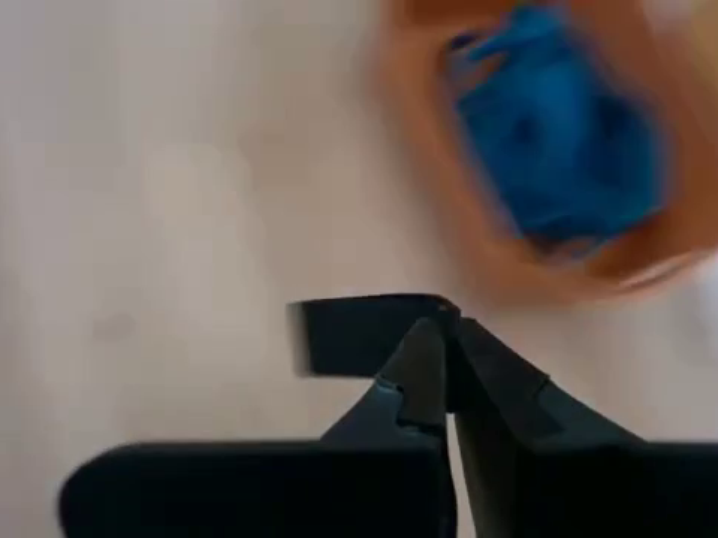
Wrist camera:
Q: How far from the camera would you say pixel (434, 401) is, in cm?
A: 6.9 cm.
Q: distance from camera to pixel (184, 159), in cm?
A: 23.6 cm.
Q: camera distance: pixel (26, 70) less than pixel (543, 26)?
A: Yes.
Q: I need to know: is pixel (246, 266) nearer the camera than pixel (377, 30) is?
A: Yes.
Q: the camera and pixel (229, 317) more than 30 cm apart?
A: No.
